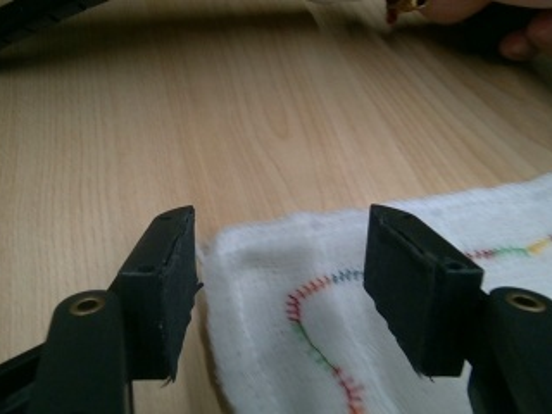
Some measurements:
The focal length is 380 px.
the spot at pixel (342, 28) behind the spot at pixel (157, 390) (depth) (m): 0.100
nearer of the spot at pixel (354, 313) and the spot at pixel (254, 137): spot at pixel (354, 313)
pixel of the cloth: (264, 250)
